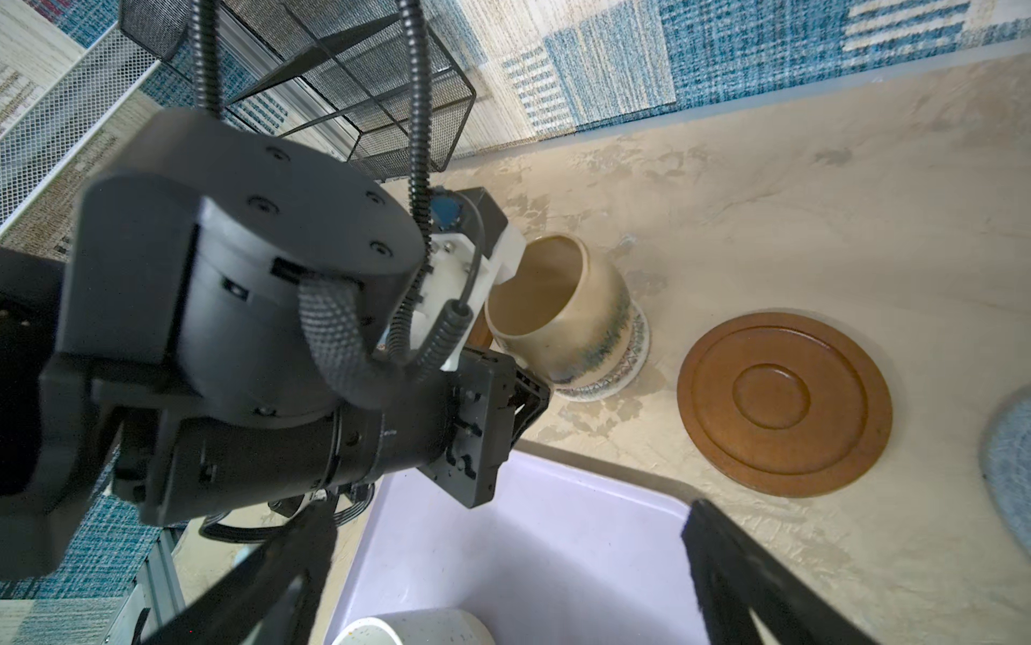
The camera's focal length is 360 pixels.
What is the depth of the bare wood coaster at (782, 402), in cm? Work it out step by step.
Real size ~ 10.8 cm
Opposite edges: (744, 484), (824, 323)
Size in the image = sqrt((824 - 744)**2 + (484 - 323)**2) = 180 px
Distance from the camera = focal length * real size / size in the image = 360 * 10.8 / 180 = 21.6 cm
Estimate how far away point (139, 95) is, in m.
0.542
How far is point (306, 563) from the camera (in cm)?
8.3
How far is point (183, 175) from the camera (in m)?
0.070
